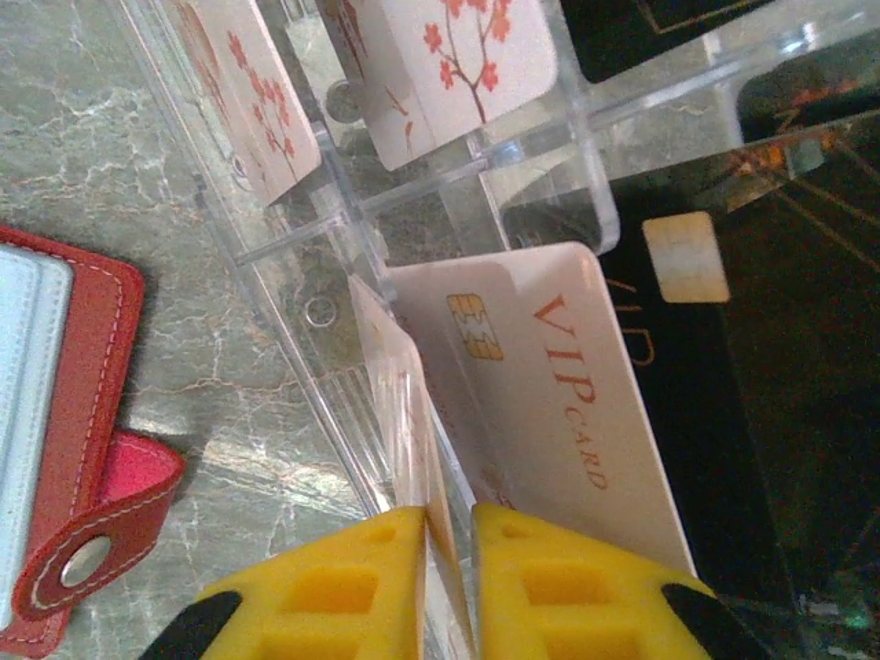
- Is the pale VIP card @ [224, 33] sitting left or right of the fingertips?
- left
- Describe the move, relative to the hand, that would put the fingertips at the card holder @ [44, 296].
- left: 8.6 centimeters, up: 2.8 centimeters and forward: 3.6 centimeters
- Tell me whether the pale VIP card @ [224, 33] is above or below the gripper axis in the wrist view, and how far.
- up: 7.7 centimeters
- Where along the depth axis is the pale VIP card @ [224, 33], counting from the camera?
- 7.9 centimeters
